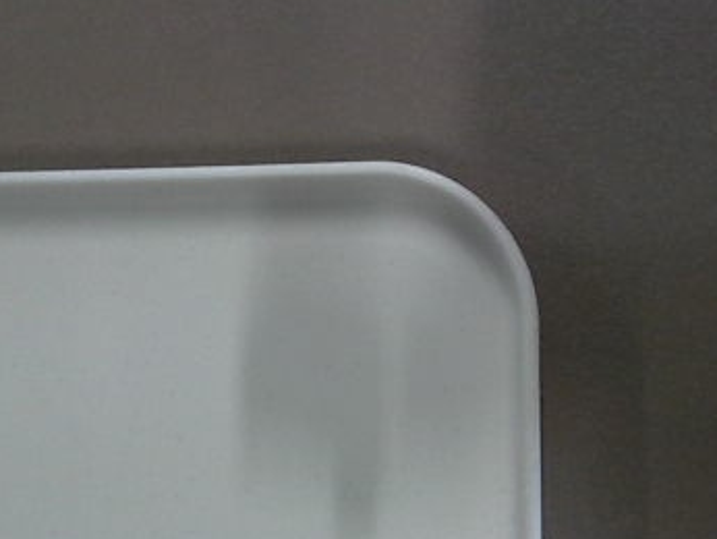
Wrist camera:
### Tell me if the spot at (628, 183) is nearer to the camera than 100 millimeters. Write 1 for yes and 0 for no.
0

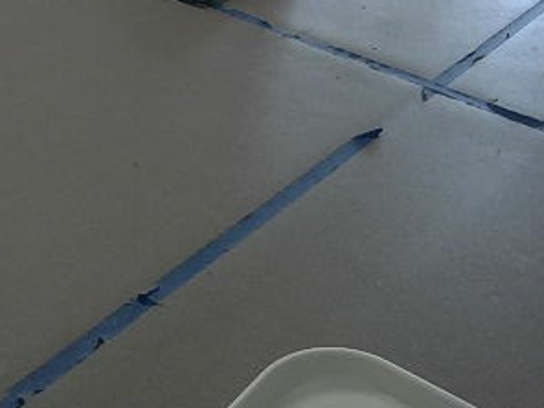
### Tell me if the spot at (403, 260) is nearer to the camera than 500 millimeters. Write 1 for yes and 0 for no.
1

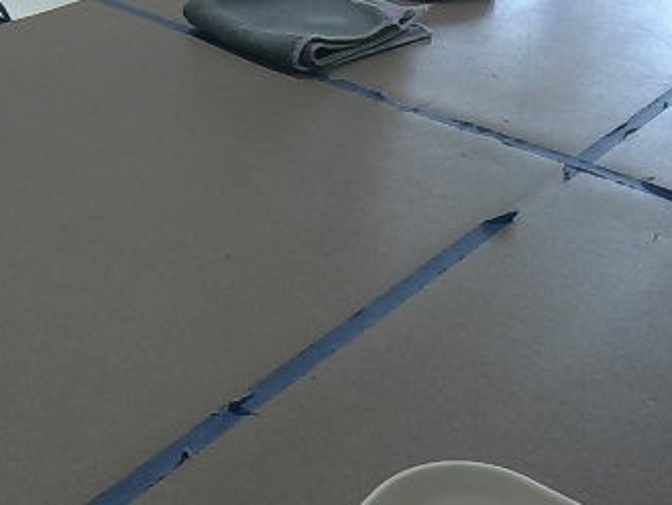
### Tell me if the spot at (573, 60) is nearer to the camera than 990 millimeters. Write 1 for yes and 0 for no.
1

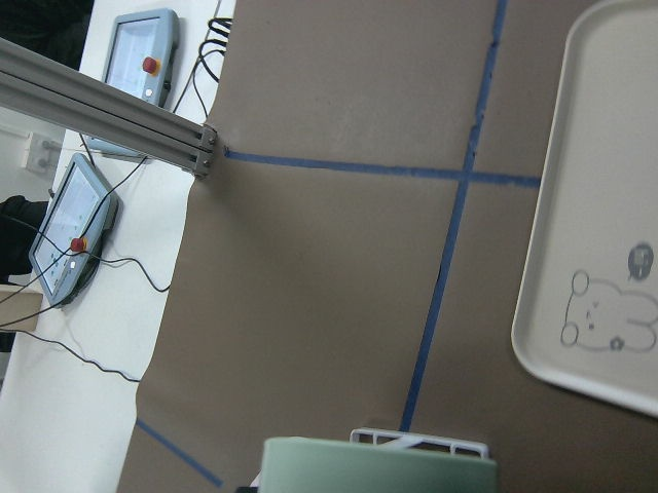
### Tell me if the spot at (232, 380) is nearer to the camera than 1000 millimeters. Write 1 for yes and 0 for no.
1

